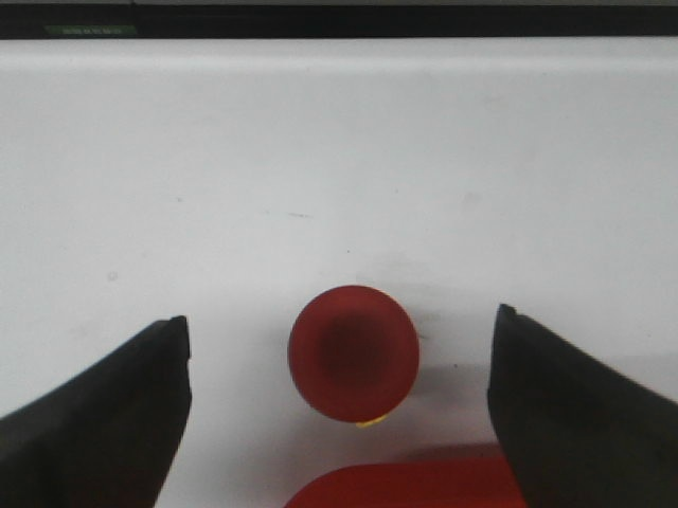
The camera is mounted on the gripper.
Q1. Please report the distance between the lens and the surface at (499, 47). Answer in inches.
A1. Approximately 10.1 inches.

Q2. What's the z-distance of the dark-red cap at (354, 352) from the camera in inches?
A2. Approximately 5.7 inches.

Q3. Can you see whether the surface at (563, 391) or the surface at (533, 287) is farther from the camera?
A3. The surface at (533, 287).

